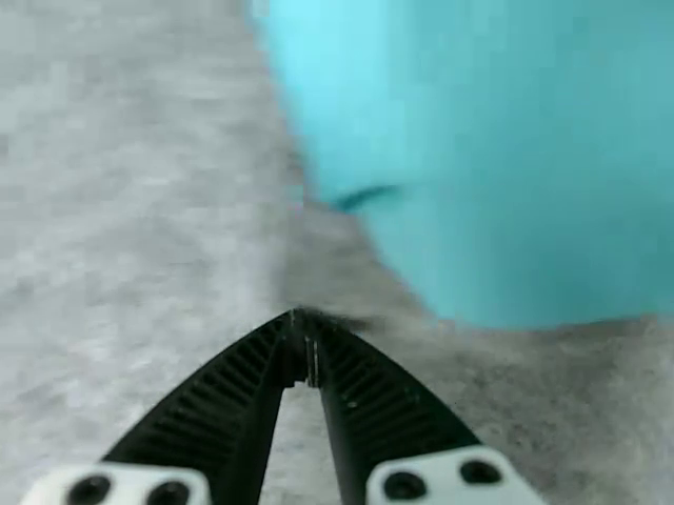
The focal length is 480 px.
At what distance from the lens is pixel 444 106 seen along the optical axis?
0.359 ft

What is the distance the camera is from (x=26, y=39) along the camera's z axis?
10.4 cm

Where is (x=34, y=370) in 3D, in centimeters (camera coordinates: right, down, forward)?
(-7.8, 3.4, 13.0)

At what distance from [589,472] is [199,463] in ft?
0.40

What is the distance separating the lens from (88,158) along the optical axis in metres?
0.11

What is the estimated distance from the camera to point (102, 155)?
0.11 metres

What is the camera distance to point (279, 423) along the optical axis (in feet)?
0.45

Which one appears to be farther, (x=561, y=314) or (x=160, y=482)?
(x=561, y=314)

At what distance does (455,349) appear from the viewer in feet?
0.43

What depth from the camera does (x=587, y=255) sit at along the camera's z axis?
0.393ft

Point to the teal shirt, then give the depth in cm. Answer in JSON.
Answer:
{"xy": [504, 158], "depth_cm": 11.3}

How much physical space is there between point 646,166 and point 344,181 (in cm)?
7.2

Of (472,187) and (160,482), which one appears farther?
(472,187)

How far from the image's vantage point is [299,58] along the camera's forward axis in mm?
106

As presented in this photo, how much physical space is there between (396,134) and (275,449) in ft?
0.31

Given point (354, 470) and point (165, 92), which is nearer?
point (354, 470)

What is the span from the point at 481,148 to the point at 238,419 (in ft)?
0.26

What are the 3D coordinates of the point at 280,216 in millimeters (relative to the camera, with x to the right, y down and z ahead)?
(-11, -7, 118)
